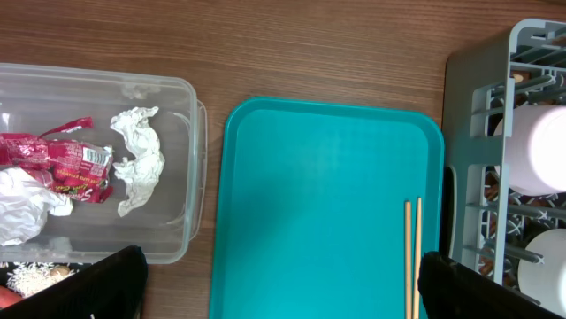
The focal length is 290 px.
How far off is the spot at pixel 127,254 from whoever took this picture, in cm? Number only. 8.6
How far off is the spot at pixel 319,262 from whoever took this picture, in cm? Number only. 39.5
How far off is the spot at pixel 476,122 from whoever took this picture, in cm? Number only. 35.9
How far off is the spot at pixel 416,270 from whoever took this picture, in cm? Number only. 40.2
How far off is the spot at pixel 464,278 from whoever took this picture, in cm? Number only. 7.4
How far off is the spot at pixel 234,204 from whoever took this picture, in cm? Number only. 38.8
